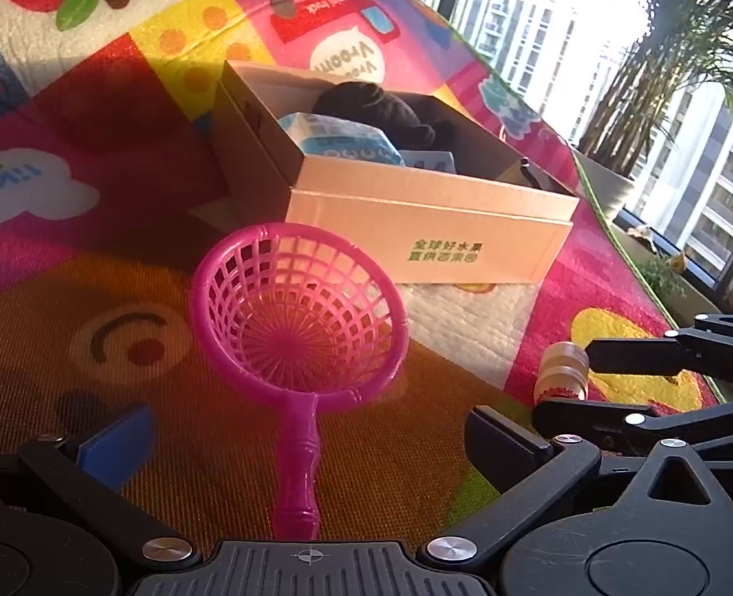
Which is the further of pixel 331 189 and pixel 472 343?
pixel 472 343

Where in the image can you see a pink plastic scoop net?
(301, 318)

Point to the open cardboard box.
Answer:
(427, 218)

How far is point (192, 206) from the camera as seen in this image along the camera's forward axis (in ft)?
0.905

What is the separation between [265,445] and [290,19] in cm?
39.0

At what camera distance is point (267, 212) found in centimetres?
23.5

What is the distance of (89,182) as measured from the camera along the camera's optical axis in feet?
0.864

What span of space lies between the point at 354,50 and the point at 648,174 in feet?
6.173

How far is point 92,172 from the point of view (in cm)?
27.5

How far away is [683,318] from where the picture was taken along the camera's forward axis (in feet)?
5.381

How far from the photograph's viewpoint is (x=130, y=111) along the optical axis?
13.13 inches

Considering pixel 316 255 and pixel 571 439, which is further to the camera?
pixel 316 255

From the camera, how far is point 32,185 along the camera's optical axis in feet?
0.797

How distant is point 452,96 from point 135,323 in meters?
0.465

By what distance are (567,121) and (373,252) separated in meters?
2.425

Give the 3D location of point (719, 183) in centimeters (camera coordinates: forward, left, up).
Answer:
(158.3, -149.0, 45.8)

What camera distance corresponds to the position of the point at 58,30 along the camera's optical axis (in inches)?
11.39

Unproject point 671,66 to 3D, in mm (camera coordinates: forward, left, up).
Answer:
(1384, -1162, 835)

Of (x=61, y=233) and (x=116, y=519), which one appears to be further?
(x=61, y=233)
